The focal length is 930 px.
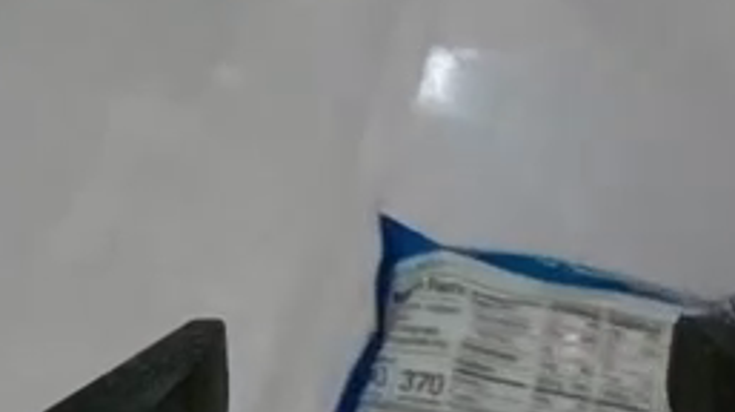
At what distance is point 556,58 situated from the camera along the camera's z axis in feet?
1.02

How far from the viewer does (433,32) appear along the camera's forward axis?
31.9cm

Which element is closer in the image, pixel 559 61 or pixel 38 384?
pixel 38 384

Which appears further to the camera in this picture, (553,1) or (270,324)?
(553,1)

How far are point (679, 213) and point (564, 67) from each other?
6.2 cm

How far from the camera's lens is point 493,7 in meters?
0.32

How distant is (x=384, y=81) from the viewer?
12.27 inches

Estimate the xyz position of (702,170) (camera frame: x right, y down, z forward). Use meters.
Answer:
(0.104, -0.011, 0.288)

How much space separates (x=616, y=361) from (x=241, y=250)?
12.0 cm

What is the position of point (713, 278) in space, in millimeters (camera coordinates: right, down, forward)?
(102, 21, 272)

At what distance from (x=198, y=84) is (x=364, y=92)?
0.188 feet

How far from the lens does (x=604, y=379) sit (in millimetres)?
230

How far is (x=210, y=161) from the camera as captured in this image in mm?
304

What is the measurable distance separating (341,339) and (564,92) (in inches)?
4.30

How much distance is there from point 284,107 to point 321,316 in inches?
2.96

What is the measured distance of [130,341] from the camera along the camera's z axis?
0.917ft

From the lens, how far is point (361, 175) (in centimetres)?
29.7

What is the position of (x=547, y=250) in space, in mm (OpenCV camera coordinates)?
(54, 13, 280)

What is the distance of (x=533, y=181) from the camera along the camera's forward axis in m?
0.29

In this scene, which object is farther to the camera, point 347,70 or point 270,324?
point 347,70

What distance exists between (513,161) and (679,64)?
6.6cm
